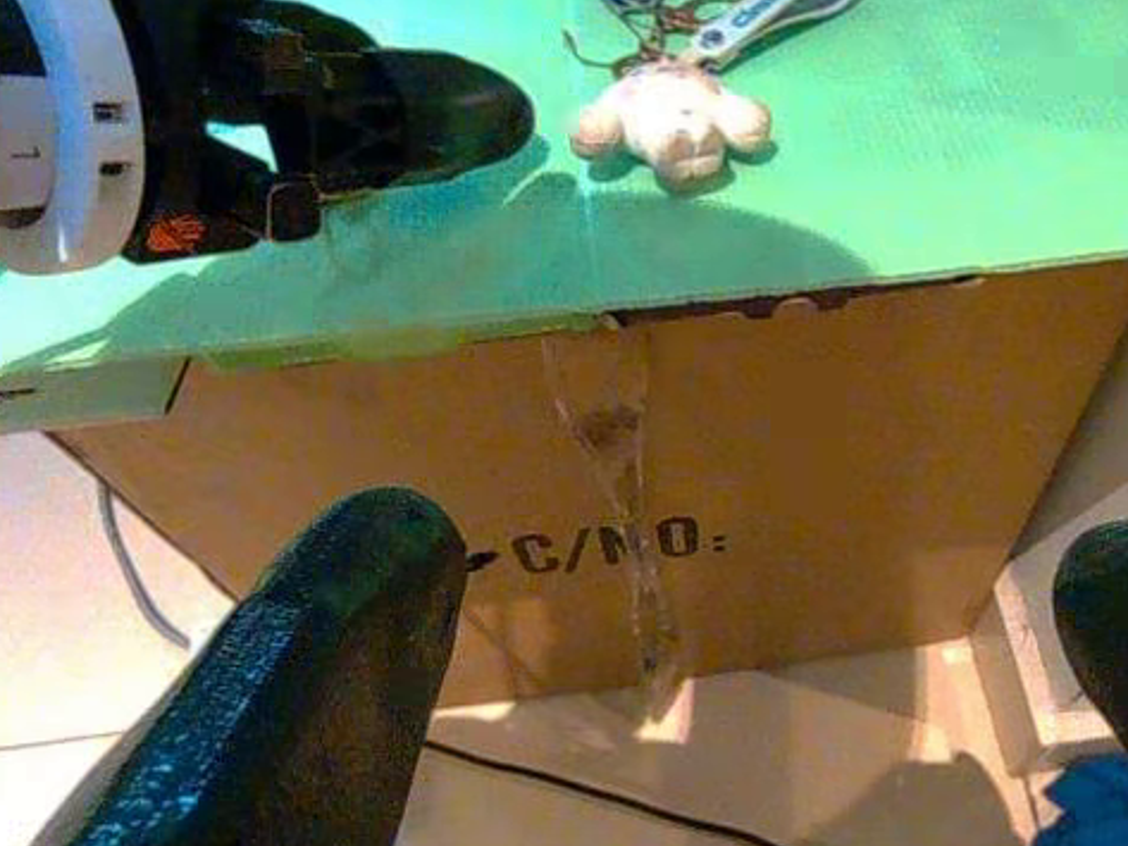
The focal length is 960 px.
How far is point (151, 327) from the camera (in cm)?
26.5
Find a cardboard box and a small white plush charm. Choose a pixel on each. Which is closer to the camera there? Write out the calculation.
Cardboard box: at (845, 463), depth ≈ 51.3 cm
Small white plush charm: at (671, 113), depth ≈ 26.4 cm
Depths: 26.4 < 51.3
Closer to the camera: small white plush charm
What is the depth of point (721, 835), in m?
0.74
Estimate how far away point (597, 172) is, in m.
0.29
